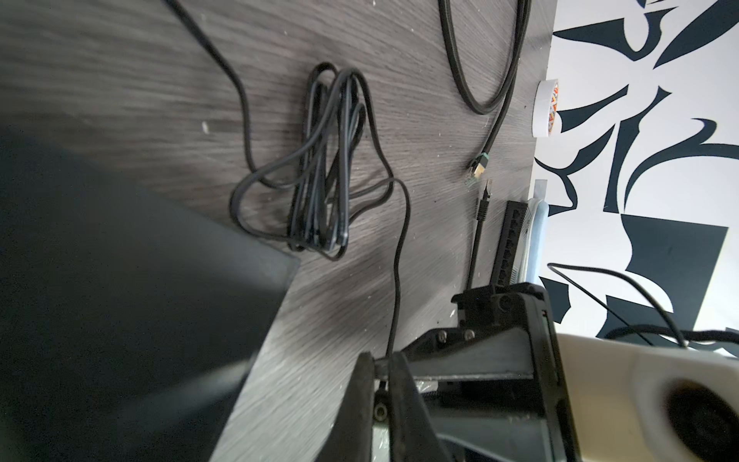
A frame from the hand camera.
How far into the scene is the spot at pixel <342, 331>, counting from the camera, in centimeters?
Depth: 13.9 centimeters.
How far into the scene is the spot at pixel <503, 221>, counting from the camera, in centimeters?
Looks like 39.9 centimeters.
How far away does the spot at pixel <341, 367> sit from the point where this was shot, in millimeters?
It's about 144 millimeters away.
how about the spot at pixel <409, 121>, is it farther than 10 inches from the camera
No.
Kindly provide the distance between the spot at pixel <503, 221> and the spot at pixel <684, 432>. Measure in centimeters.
Straight line: 34.2 centimeters.
